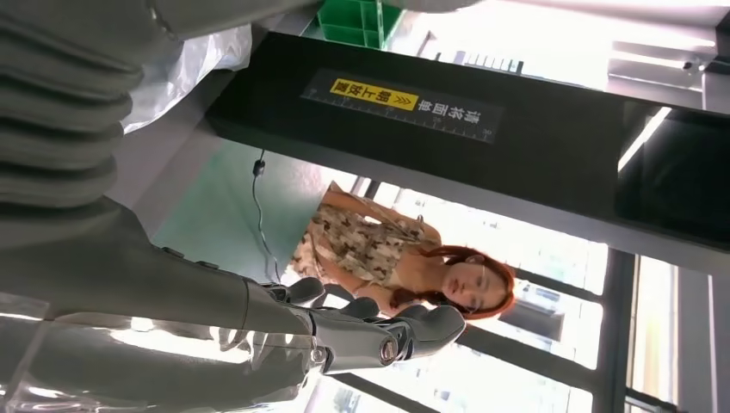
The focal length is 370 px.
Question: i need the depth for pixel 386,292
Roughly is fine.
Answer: It's about 1119 mm away.

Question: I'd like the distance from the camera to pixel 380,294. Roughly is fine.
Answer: It's about 1118 mm away.

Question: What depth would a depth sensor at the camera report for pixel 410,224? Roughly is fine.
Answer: Looks like 1170 mm.

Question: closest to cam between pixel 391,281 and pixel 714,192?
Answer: Pixel 714,192 is closer.

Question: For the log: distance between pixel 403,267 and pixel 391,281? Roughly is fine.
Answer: I'd say 58 mm.

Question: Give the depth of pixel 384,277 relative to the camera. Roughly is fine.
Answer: 1130 mm.

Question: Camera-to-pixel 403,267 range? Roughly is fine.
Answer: Pixel 403,267 sits about 1134 mm away.

